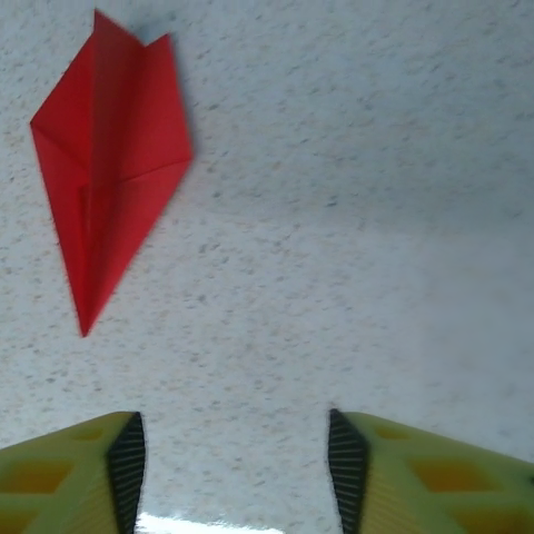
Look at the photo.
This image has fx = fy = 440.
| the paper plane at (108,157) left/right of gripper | Left. |
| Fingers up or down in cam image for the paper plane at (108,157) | Up. |
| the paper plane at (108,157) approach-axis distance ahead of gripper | 8.0 inches. |
